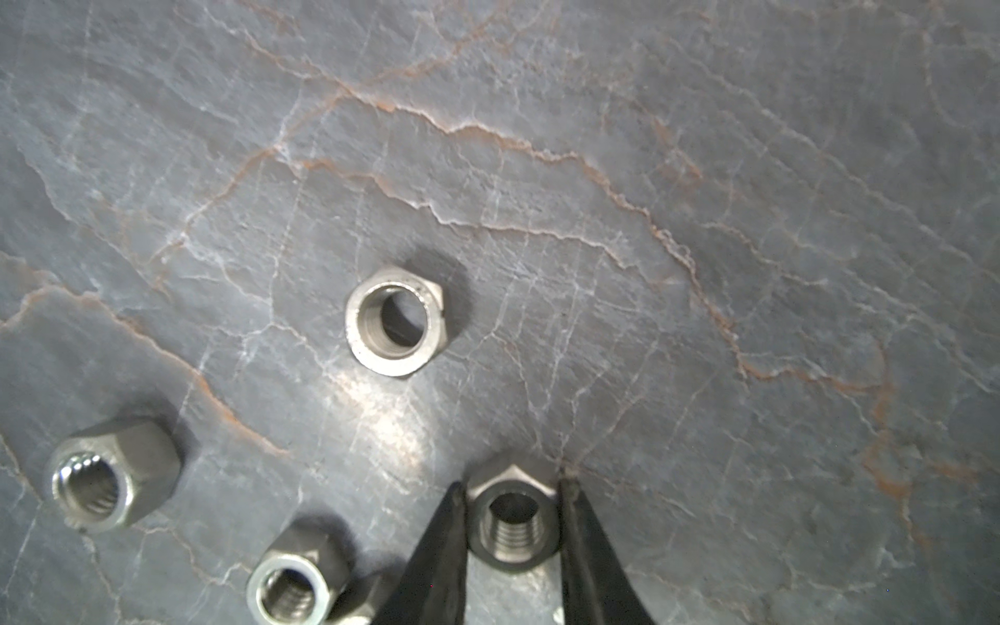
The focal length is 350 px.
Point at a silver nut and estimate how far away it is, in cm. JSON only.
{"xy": [300, 574], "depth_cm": 9.8}
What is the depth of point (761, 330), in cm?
9.1
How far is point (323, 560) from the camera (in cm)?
9.3
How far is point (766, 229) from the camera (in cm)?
9.0
